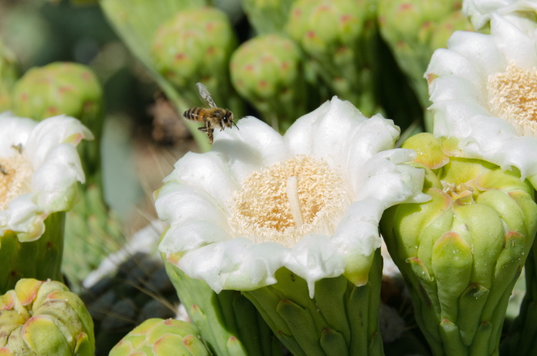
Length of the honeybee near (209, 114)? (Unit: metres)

0.014 m

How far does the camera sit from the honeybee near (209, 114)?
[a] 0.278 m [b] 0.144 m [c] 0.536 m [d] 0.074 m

a

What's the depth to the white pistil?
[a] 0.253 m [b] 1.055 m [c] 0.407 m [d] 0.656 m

a

